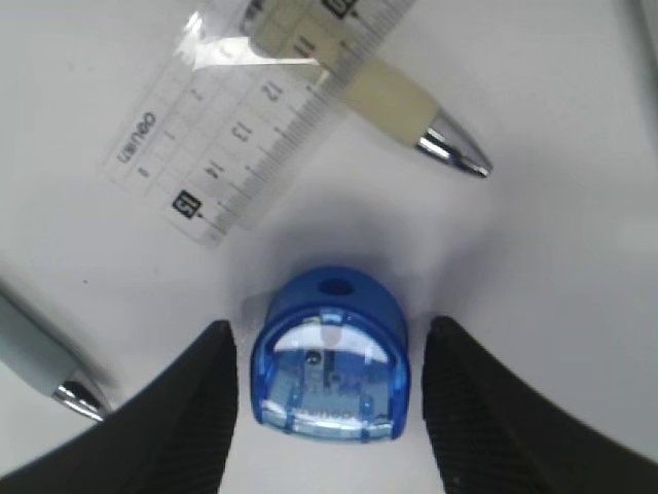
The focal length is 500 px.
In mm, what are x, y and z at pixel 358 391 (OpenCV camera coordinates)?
(6, 37, 115)

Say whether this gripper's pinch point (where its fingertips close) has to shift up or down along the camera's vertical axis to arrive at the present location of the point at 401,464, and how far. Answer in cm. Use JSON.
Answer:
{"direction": "down", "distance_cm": 4.2}

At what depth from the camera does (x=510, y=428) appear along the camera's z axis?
74mm

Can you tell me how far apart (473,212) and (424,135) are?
25mm

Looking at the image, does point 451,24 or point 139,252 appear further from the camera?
point 139,252

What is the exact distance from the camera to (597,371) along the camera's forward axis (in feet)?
0.411

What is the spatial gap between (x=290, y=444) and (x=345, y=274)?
6.1cm

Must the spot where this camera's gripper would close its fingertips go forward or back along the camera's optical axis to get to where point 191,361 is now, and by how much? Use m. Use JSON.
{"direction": "back", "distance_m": 0.026}

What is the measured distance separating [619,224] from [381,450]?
0.283ft

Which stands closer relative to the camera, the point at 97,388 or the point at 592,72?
the point at 592,72

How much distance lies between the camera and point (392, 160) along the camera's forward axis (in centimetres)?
10.9

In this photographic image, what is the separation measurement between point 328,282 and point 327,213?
0.016 m

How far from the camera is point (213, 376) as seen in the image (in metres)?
0.097

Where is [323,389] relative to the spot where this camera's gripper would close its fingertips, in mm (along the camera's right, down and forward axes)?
(-1, 12, -5)

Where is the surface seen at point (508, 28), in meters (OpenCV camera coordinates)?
(0.034, -0.038, 0.097)

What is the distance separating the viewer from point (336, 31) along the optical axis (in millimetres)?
91

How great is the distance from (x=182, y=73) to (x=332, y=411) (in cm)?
8.1

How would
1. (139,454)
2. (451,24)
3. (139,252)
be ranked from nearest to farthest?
(139,454) → (451,24) → (139,252)

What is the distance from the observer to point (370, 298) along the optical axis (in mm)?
111

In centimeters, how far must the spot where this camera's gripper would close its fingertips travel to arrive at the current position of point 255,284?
2.1

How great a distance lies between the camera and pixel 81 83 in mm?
110

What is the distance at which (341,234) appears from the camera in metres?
0.118

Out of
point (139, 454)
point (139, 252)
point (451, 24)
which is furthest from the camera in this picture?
point (139, 252)

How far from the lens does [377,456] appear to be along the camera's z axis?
14.5cm

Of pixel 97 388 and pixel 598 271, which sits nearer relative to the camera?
pixel 598 271

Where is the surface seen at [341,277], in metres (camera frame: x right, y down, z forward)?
(0.003, 0.012, 0.116)
